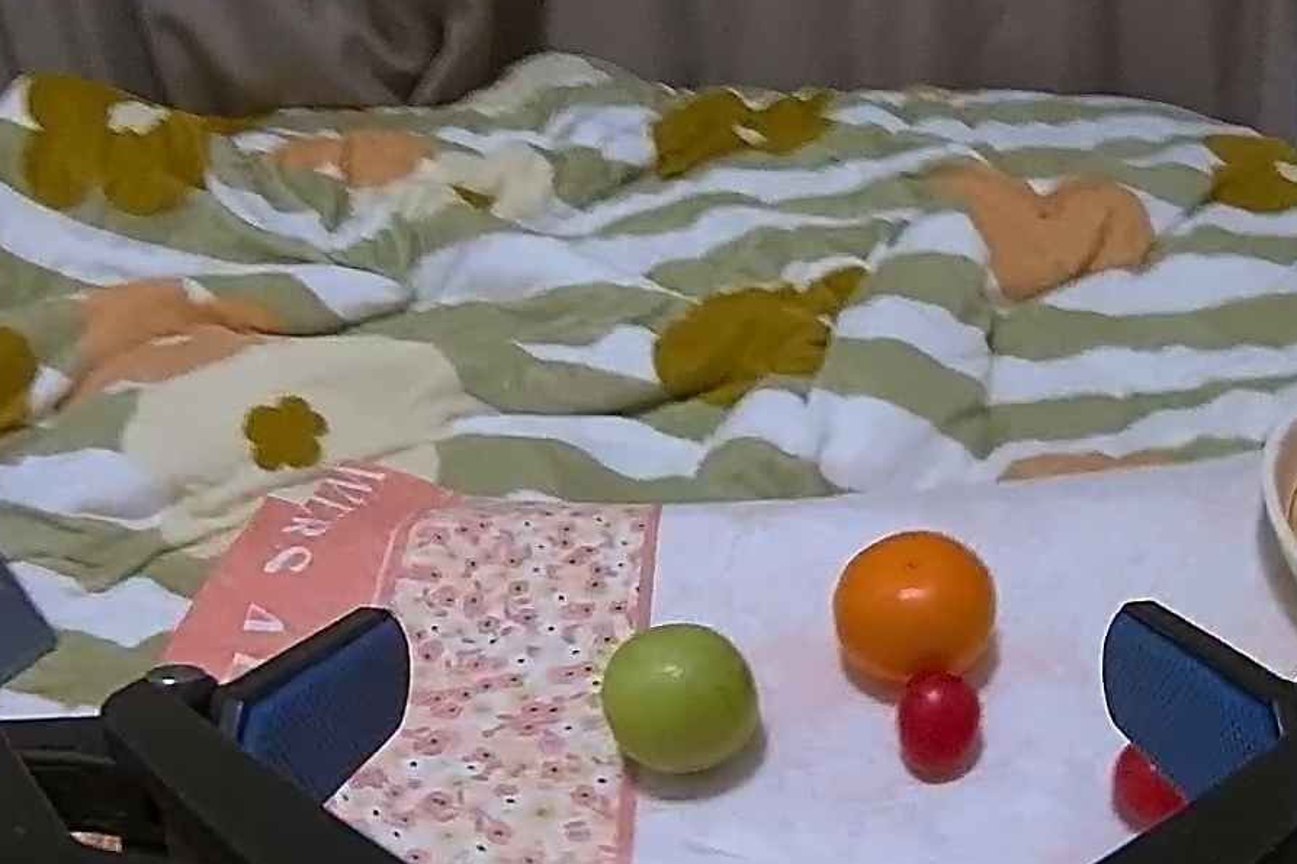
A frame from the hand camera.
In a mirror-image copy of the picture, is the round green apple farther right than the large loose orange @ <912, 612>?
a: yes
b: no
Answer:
a
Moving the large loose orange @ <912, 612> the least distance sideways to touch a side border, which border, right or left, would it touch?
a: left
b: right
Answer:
b
